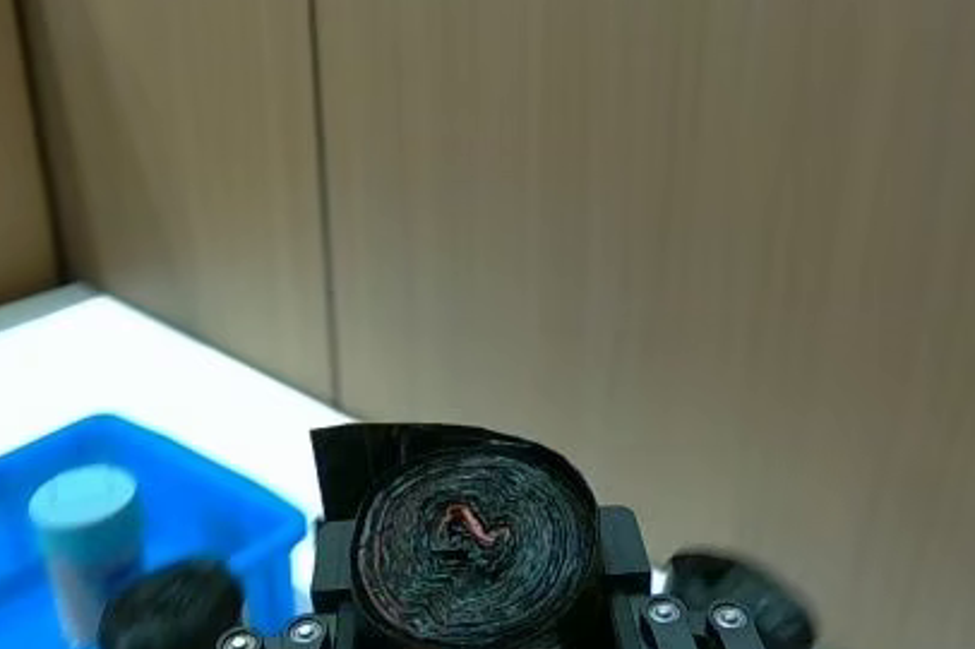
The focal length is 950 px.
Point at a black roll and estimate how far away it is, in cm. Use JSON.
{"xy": [474, 563], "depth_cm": 14.3}
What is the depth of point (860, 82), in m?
0.385
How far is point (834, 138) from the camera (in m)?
0.399
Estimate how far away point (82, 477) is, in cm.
46.5
